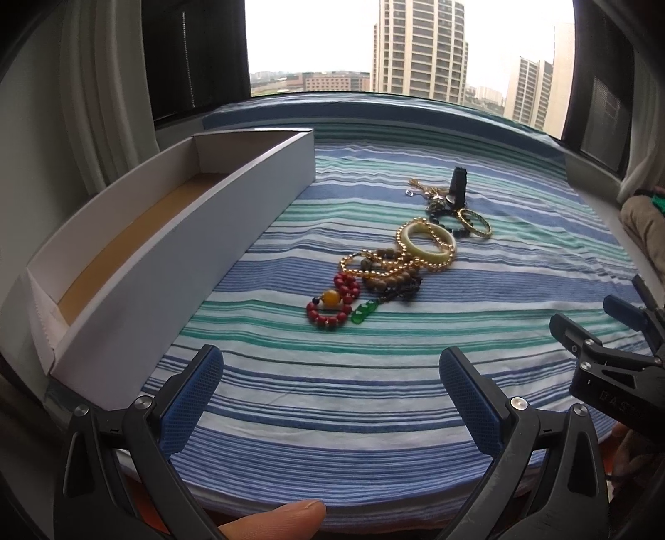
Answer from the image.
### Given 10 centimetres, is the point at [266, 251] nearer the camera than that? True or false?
False.

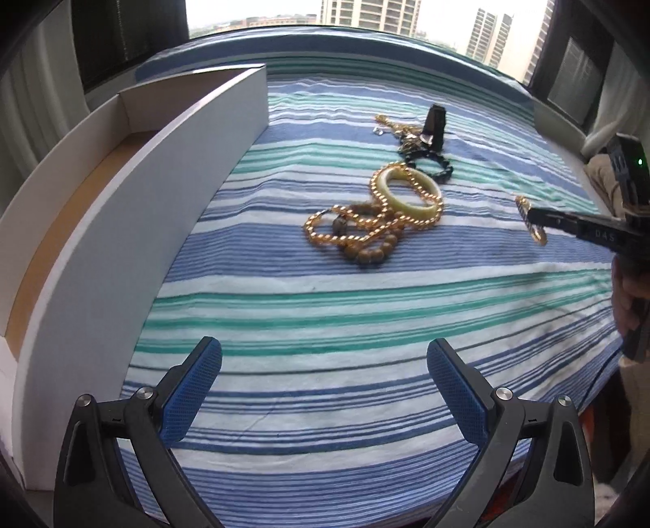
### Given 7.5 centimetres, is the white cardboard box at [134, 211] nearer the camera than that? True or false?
False.

